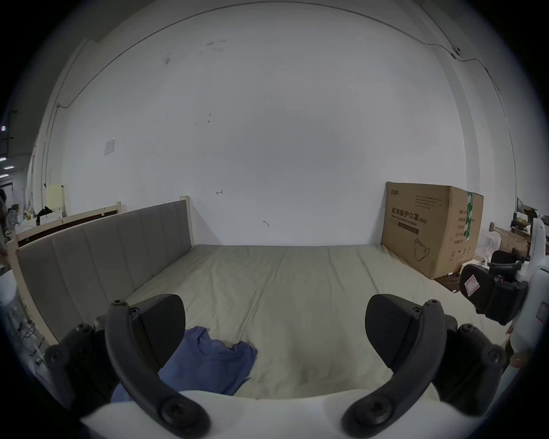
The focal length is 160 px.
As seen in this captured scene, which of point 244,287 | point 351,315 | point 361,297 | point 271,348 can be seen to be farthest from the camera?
point 244,287

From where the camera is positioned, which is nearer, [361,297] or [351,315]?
[351,315]

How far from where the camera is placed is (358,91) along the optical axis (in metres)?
0.881

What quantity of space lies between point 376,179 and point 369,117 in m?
0.482

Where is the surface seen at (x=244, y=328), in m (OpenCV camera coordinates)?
(-0.095, 0.336, 0.429)

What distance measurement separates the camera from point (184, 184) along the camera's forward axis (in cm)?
109.0

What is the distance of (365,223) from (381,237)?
0.670 feet

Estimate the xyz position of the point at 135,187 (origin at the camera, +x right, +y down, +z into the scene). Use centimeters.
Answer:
(-125.8, -29.4, 110.1)

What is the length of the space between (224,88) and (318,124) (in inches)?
29.83

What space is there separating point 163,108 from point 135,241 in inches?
45.44

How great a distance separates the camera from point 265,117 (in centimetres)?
97.5

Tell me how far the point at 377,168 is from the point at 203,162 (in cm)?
127.9

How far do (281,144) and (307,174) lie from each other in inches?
10.48

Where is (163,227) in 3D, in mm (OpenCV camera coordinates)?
(-636, 39, 793)

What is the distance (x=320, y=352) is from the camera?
1.094 feet

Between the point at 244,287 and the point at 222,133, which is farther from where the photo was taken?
the point at 222,133

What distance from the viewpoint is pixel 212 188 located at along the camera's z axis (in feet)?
3.588

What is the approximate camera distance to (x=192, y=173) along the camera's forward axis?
107.2 cm

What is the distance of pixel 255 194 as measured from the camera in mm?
1096

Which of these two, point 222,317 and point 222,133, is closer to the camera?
point 222,317

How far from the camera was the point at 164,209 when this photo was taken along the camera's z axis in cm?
81.2

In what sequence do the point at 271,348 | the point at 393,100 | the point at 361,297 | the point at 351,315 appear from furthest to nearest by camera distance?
the point at 393,100
the point at 361,297
the point at 351,315
the point at 271,348

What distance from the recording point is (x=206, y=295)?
578mm
